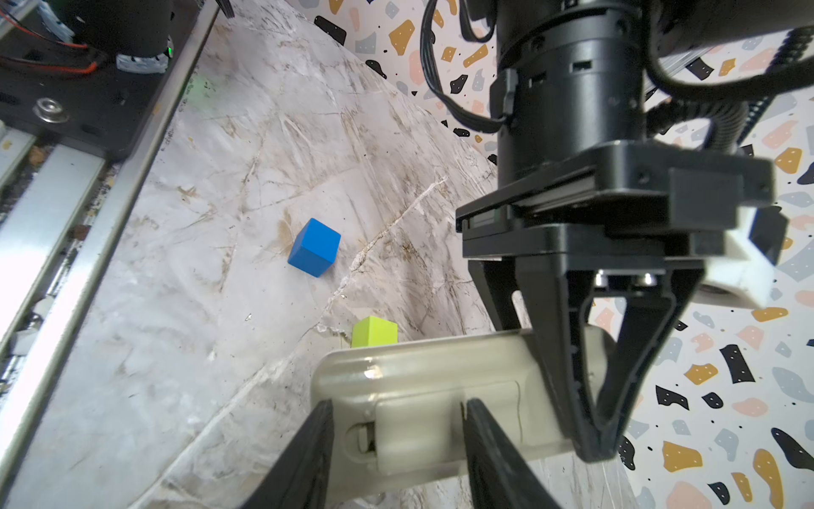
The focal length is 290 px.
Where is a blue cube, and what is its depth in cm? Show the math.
Pixel: (312, 257)
Edges: (304, 271), (327, 226)
Apparent size = √((327 - 304)² + (271 - 226)²) = 51 px
Physical size ≈ 4.1 cm
Distance from the camera = focal length · physical size / apparent size = 290 · 4.1 / 51 = 23.3 cm
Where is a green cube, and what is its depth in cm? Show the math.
Pixel: (374, 331)
Edges: (352, 332), (397, 329)
Apparent size = √((397 - 352)² + (332 - 329)²) = 45 px
Physical size ≈ 3.8 cm
Distance from the camera = focal length · physical size / apparent size = 290 · 3.8 / 45 = 24.5 cm
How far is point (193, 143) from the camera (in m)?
0.232
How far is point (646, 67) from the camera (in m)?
0.112
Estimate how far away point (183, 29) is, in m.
0.267
